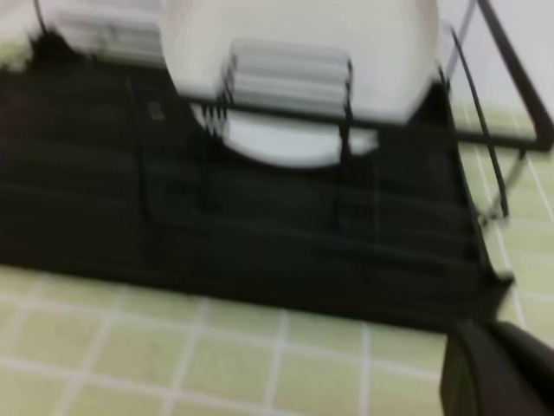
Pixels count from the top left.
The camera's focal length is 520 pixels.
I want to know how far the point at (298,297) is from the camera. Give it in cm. That's 32.7 cm.
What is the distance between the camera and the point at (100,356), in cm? Its depth is about 28.3 cm.
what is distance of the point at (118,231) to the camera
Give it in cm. Maybe 35.4 cm.
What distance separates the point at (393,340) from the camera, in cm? That's 31.8 cm.
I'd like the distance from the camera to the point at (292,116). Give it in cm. Close to 26.6 cm.
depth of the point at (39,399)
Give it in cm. Estimated at 26.0 cm.
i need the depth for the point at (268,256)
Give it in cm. Maybe 35.1 cm.
